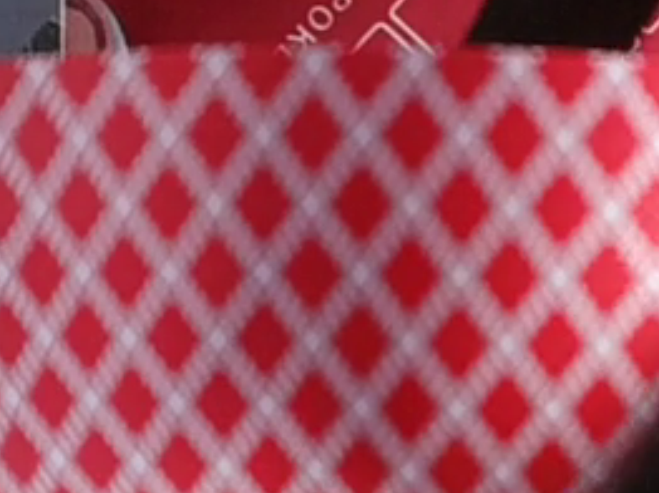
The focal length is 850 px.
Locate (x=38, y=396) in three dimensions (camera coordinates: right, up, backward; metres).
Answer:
(-0.014, -0.007, -0.038)

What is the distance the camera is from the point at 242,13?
184mm

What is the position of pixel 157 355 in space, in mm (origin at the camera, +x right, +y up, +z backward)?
(-8, -5, -36)

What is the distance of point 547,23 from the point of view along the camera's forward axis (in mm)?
61

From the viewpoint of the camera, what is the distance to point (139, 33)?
185 mm

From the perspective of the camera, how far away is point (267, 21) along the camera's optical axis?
0.602ft

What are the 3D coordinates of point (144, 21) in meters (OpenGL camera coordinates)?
(-0.042, 0.050, -0.185)

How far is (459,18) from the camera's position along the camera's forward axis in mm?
181

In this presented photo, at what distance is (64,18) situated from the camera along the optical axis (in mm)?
181

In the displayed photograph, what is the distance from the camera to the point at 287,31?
0.183 m

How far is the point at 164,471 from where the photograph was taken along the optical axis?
37 millimetres

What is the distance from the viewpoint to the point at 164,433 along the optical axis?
3.7cm
